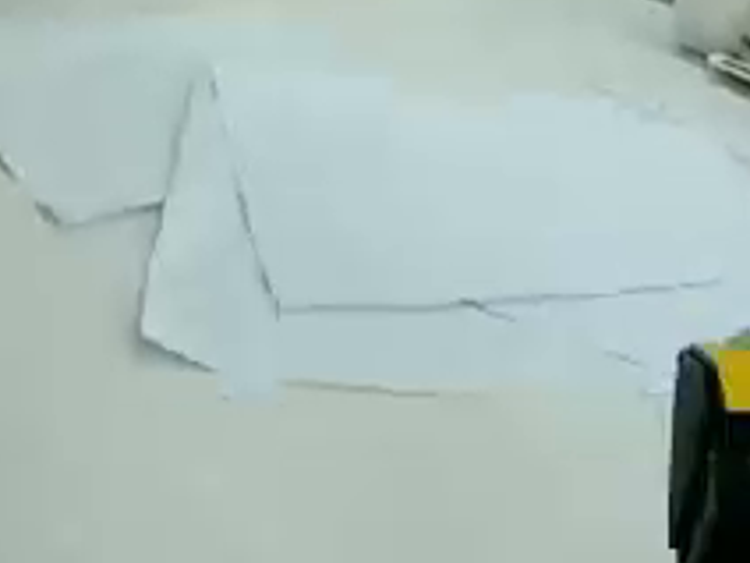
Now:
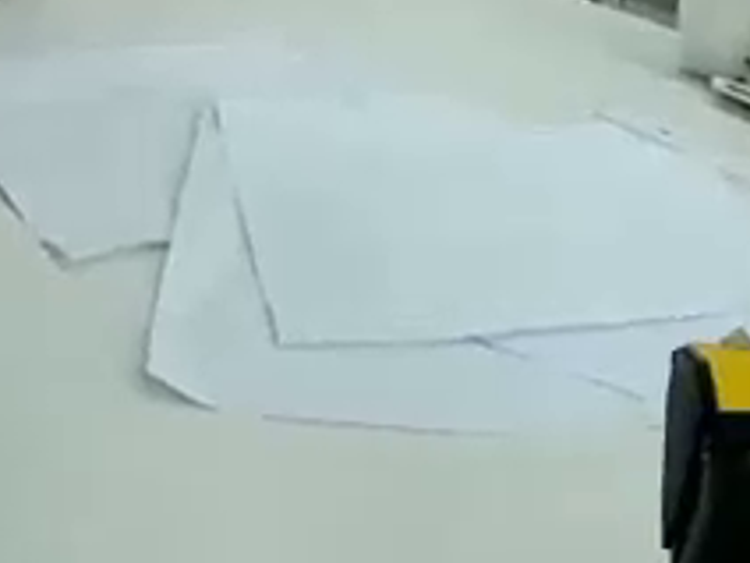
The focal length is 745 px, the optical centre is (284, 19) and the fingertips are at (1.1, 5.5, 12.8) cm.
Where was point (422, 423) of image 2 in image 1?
[419, 388]
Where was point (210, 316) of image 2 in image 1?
[206, 281]
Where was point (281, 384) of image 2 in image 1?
[278, 348]
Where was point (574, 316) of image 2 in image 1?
[570, 286]
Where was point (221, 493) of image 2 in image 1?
[218, 459]
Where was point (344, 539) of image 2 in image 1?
[343, 506]
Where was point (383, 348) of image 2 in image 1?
[380, 314]
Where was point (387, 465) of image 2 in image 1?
[384, 431]
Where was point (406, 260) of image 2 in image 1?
[402, 227]
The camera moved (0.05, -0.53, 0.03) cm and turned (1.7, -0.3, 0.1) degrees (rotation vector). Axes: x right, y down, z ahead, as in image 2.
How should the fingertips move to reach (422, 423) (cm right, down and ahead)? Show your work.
Match in image 1: (419, 388)
Lens distortion: too large to triangulate
Depth by eye ~ 21.9 cm
Right of the camera ~ 4.6 cm
Down from the camera ~ 13.4 cm
From the fingertips = (right, down, depth) - fingertips = (4.6, 13.4, 21.9) - (1.1, 5.5, 12.8) = (3.5, 7.9, 9.1) cm
Between the fingers? no
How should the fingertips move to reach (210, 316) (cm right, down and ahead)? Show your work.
Match in image 1: (206, 281)
Lens distortion: too large to triangulate
Depth by eye ~ 26.0 cm
Right of the camera ~ -2.7 cm
Down from the camera ~ 11.0 cm
From the fingertips = (right, down, depth) - fingertips = (-2.7, 11.0, 26.0) - (1.1, 5.5, 12.8) = (-3.8, 5.5, 13.2) cm
Between the fingers? no
